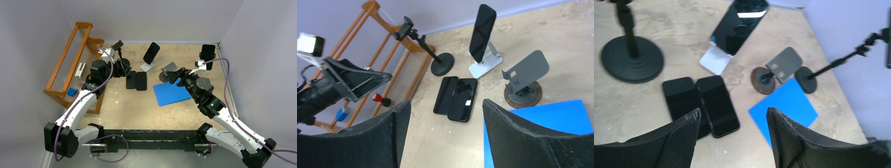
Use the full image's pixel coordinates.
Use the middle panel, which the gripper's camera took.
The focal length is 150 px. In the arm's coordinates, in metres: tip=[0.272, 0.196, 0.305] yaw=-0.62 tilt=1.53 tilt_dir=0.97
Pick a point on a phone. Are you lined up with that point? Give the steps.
Phone: at (482, 31)
Going straight down, the gripper lands at: (516, 156)
Gap right in the picture ≈ 0.016 m, ignoring height (the point only appears left of the landing spot because of the viewpoint)
Gap up in the picture ≈ 0.291 m
Picture right, in the arm's axes = (cos(yaw), sin(yaw)) = (cos(-0.62), sin(-0.62)) = (0.814, -0.581)
Picture up, in the arm's axes = (-sin(yaw), cos(yaw)) = (0.581, 0.814)
Move = gap right × picture right + gap up × picture up = 0.016 × (0.814, -0.581) + 0.291 × (0.581, 0.814) = (0.182, 0.228) m
Target = tip + move = (0.272, 0.196) + (0.182, 0.228) = (0.454, 0.424) m
Distance to move = √(0.182² + 0.228²) = 0.292 m
Lined up (within 0.02 m)? 0.292 ≥ 0.02, so no
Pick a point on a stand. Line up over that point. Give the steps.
Stand: at (485, 67)
Going straight down, the gripper lands at: (516, 156)
Gap right in the picture ≈ -0.027 m
Gap up in the picture ≈ 0.278 m
Picture right, in the arm's axes = (cos(yaw), sin(yaw)) = (cos(-0.62), sin(-0.62)) = (0.814, -0.581)
Picture up, in the arm's axes = (-sin(yaw), cos(yaw)) = (0.581, 0.814)
Move = gap right × picture right + gap up × picture up = -0.027 × (0.814, -0.581) + 0.278 × (0.581, 0.814) = (0.140, 0.242) m
Target = tip + move = (0.272, 0.196) + (0.140, 0.242) = (0.412, 0.438) m
Distance to move = √(0.140² + 0.242²) = 0.280 m
Lined up before the move (within 0.02 m)? 0.280 ≥ 0.02, so no
